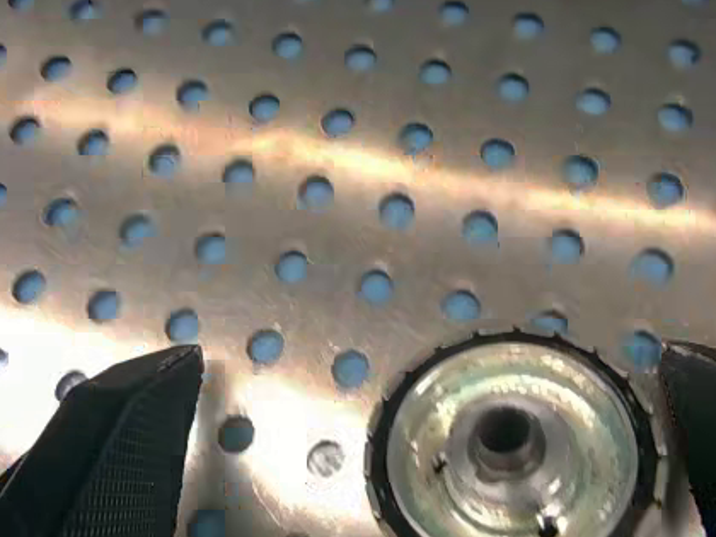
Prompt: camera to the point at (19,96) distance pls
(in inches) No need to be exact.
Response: Maybe 6 in.

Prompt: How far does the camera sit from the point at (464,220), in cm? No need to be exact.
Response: Roughly 13 cm.

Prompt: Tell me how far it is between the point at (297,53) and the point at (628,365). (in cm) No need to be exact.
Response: Estimated: 9 cm.

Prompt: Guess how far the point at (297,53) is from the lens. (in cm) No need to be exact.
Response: The point at (297,53) sits about 14 cm away.

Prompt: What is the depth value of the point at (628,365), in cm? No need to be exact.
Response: 11 cm or so.

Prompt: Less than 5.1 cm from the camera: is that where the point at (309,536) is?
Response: Nope.

